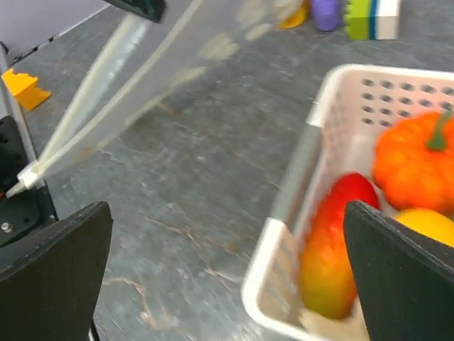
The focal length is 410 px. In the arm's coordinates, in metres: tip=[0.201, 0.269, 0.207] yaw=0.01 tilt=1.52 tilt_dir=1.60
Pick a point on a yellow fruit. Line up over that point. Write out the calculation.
Yellow fruit: pixel (423, 220)
Spot straight below the gripper: (292, 325)
Offset right in the picture ≈ 0.094 m
Offset up in the picture ≈ 0.050 m
Picture right, in the arm's axes = (cos(yaw), sin(yaw)) = (cos(0.01), sin(0.01)) = (1.000, 0.010)
Picture up, in the arm's axes = (-sin(yaw), cos(yaw)) = (-0.010, 1.000)
Move = offset right × picture right + offset up × picture up = 0.094 × (1.000, 0.010) + 0.050 × (-0.010, 1.000) = (0.093, 0.051) m
Goal = tip + move = (0.201, 0.269) + (0.093, 0.051) = (0.294, 0.320) m
Distance to move = √(0.093² + 0.051²) = 0.106 m
Lined up to begin with (within 0.02 m)? 0.106 ≥ 0.02, so no
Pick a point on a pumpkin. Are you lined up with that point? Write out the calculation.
Pumpkin: pixel (431, 171)
Spot straight below the gripper: (292, 325)
Offset right in the picture ≈ 0.110 m
Offset up in the picture ≈ 0.089 m
Picture right, in the arm's axes = (cos(yaw), sin(yaw)) = (cos(0.01), sin(0.01)) = (1.000, 0.010)
Picture up, in the arm's axes = (-sin(yaw), cos(yaw)) = (-0.010, 1.000)
Move = offset right × picture right + offset up × picture up = 0.110 × (1.000, 0.010) + 0.089 × (-0.010, 1.000) = (0.109, 0.090) m
Goal = tip + move = (0.201, 0.269) + (0.109, 0.090) = (0.310, 0.359) m
Distance to move = √(0.109² + 0.090²) = 0.141 m
Lined up (within 0.02 m)? 0.141 ≥ 0.02, so no
